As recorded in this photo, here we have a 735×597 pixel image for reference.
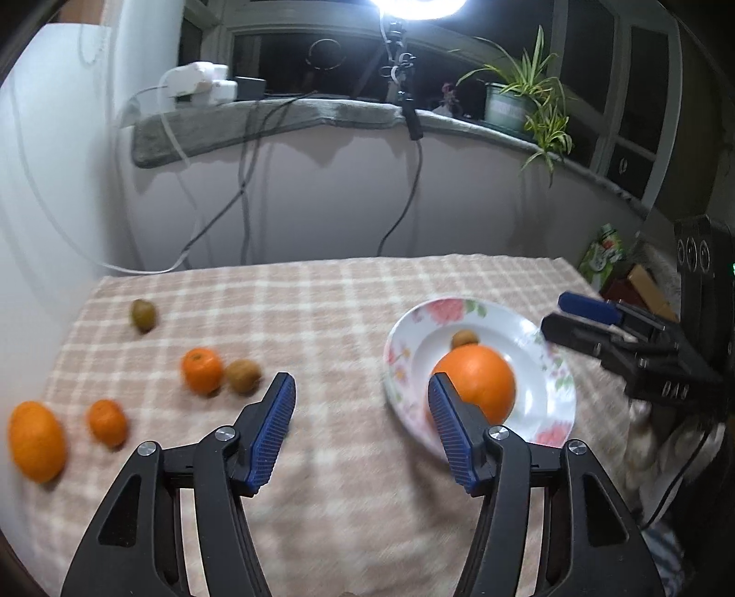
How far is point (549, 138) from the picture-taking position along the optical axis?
331mm

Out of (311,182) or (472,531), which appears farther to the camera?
(311,182)

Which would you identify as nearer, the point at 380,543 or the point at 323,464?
the point at 380,543

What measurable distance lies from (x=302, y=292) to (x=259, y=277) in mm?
57

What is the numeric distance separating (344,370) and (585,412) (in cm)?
25.3

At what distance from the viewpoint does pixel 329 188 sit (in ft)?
1.419

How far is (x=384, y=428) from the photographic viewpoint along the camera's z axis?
0.196 metres

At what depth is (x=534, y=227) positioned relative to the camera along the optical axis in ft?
1.914

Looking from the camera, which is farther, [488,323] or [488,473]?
[488,323]

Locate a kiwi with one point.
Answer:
[464, 339]

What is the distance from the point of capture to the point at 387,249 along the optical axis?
54.1 centimetres

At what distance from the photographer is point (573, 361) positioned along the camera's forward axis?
260mm

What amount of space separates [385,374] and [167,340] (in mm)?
207

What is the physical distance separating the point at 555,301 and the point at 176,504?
460 millimetres

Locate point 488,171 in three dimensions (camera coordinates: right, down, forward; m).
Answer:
(0.247, -0.258, 0.464)

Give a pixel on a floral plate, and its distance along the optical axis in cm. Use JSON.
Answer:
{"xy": [546, 413], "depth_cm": 18.9}

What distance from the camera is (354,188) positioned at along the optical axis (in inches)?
17.39

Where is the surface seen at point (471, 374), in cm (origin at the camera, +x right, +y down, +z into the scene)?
(6.6, 4.1, 15.6)

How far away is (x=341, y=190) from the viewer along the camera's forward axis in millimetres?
439
